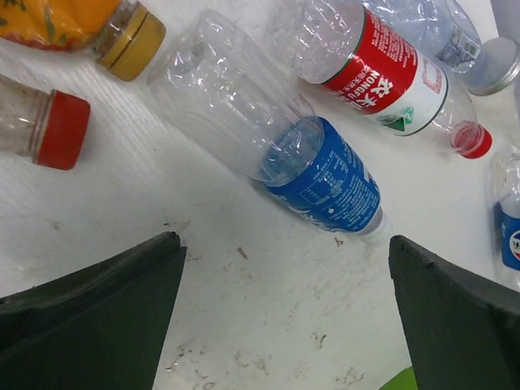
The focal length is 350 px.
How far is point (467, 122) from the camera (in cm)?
29.0
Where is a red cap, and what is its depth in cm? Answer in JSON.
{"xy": [68, 115], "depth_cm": 17.4}
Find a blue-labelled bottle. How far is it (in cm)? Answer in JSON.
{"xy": [217, 85], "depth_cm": 22.3}
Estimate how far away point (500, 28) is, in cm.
36.9
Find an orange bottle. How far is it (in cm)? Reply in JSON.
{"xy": [109, 28], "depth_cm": 17.2}
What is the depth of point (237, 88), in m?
0.232
